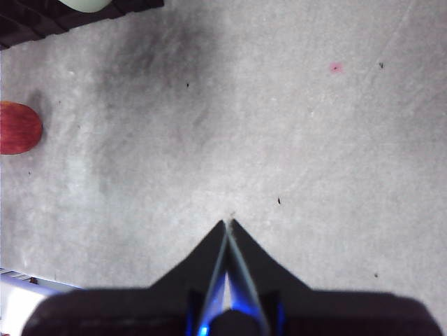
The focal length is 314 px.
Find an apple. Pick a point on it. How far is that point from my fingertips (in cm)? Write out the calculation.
Where the fingertips would meet: at (228, 228), depth ≈ 13.4 cm
Apple: at (19, 128), depth ≈ 42.4 cm
Forward = object depth - fingertip depth = 42.4 - 13.4 = 29.0 cm
Right of the fingertips ≈ -28.1 cm
Down from the fingertips ≈ -7.8 cm
Total distance = √(forward² + right² + down²) = √(29.0² + (-28.1)² + (-7.8)²) = 41.1 cm
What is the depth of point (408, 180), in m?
0.262
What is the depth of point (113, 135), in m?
0.405
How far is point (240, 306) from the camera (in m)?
0.097
